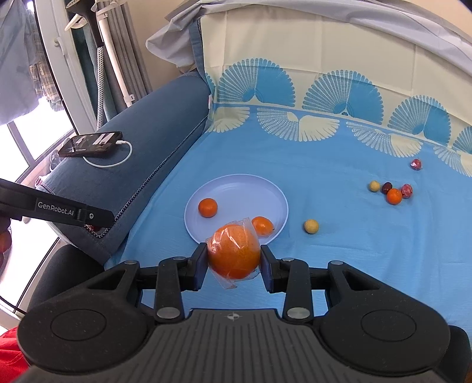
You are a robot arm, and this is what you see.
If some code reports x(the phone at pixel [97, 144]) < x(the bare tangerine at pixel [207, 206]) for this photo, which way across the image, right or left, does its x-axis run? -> right
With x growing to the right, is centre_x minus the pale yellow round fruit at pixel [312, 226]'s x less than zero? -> yes
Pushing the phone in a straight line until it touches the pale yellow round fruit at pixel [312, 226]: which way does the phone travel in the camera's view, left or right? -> right
